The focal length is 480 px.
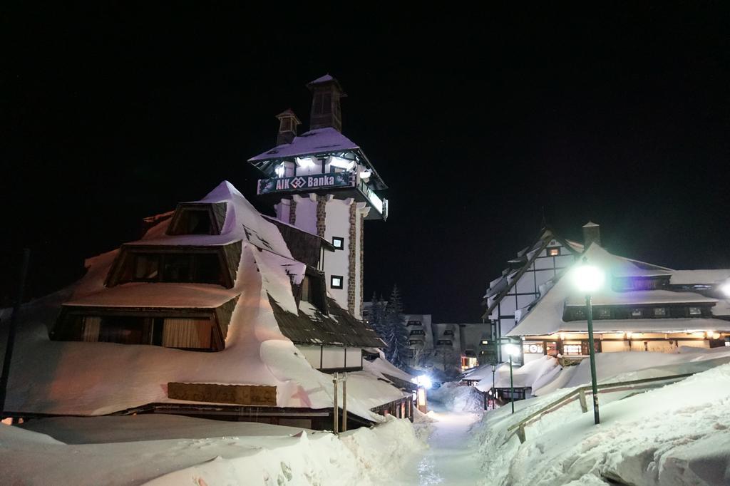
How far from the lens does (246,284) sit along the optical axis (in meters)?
22.5

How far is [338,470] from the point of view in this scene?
12.9 m

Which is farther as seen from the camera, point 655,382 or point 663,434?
point 655,382

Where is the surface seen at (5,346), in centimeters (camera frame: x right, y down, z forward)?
(-1623, 468, 2152)

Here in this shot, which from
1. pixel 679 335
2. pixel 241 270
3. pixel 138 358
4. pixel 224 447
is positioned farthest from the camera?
pixel 679 335

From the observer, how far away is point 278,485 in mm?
9734

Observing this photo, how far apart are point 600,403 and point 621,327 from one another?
73.0 feet

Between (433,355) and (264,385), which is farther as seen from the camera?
(433,355)

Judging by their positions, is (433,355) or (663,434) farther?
(433,355)

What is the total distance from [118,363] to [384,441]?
1113 cm

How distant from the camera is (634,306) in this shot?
35.7 meters

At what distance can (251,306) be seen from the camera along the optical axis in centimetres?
2130

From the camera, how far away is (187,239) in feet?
77.9

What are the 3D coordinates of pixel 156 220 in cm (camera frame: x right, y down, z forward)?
(-1336, -144, 3056)

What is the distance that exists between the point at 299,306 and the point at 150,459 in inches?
667

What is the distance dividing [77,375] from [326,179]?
2346 cm

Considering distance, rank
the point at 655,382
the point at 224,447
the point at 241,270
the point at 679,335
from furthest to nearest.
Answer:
the point at 679,335
the point at 241,270
the point at 655,382
the point at 224,447

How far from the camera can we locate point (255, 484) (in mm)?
8992

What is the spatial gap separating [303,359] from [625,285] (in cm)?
2875

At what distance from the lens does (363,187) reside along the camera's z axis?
3900cm

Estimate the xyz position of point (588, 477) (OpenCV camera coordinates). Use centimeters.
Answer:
(413, 434, 880)

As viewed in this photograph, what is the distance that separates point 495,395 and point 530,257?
562 inches

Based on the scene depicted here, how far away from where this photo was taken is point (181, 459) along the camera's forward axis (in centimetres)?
888
